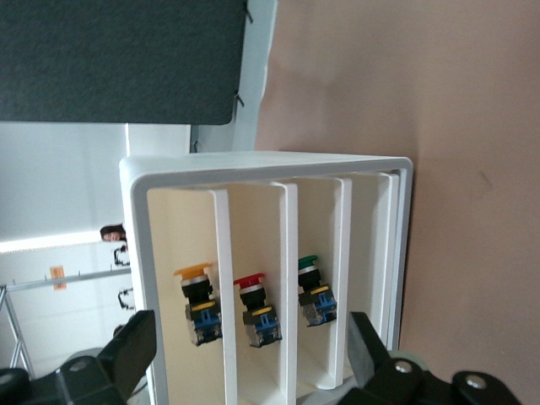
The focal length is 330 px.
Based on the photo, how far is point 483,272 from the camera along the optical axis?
30.4cm

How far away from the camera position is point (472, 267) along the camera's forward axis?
315 mm

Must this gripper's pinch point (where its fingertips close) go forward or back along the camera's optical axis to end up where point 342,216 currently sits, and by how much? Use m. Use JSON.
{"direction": "forward", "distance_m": 0.175}

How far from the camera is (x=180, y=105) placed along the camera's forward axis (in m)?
2.748

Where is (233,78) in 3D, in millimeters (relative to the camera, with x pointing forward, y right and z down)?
(2851, -344, -1120)

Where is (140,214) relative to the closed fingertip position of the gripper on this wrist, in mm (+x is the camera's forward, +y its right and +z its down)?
(78, -88, -56)

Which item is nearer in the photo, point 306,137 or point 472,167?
point 472,167

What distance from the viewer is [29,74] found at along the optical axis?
2147 mm

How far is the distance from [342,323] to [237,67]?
2.823m

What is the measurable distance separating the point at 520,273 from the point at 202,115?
2863 millimetres

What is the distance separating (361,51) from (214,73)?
2.575 meters

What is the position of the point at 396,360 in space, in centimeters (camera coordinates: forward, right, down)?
(10.8, 4.1, 5.2)

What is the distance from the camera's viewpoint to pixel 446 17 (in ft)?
1.041

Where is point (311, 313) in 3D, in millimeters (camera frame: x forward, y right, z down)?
(373, 45, 123)

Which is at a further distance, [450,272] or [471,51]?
[450,272]

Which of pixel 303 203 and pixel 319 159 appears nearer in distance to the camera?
pixel 319 159

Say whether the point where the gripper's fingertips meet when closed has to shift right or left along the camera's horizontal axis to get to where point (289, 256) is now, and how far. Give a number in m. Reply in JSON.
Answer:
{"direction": "right", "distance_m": 0.027}

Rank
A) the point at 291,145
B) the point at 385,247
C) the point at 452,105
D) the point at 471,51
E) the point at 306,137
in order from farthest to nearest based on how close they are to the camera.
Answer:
the point at 291,145
the point at 306,137
the point at 385,247
the point at 452,105
the point at 471,51

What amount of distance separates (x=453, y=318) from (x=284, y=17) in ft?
1.820

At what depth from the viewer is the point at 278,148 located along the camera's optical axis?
661 millimetres

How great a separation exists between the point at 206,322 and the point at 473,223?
276 millimetres

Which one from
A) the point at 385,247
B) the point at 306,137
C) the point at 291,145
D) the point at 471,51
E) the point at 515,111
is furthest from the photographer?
the point at 291,145

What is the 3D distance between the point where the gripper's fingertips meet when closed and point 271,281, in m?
0.196

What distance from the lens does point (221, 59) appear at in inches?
107.33

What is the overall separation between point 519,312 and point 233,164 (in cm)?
27.9

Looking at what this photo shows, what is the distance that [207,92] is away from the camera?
2802 mm

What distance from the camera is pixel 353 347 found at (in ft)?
0.457
